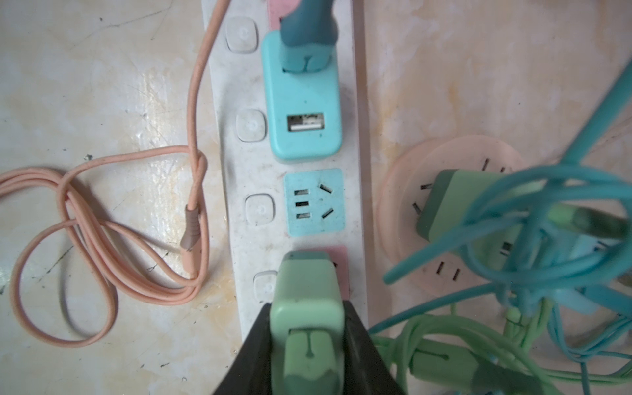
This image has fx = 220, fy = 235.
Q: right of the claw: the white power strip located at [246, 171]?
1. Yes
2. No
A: 2
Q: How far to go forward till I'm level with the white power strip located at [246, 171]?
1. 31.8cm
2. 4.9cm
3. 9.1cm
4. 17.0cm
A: 2
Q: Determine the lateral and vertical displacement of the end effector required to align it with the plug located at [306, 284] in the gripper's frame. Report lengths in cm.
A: Right 0.1cm, up 1.9cm
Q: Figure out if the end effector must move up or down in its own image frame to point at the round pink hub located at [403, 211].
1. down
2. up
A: 2
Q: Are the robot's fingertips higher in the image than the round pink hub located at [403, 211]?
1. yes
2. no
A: 2
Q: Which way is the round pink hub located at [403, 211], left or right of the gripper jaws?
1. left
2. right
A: 2
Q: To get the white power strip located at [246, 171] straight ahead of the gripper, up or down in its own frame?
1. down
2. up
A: 2
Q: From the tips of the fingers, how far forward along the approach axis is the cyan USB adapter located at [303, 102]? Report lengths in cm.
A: 1.7cm
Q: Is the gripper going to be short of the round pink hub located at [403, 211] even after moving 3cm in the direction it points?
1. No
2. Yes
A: 2
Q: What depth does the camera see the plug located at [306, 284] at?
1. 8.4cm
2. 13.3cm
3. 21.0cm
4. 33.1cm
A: 1
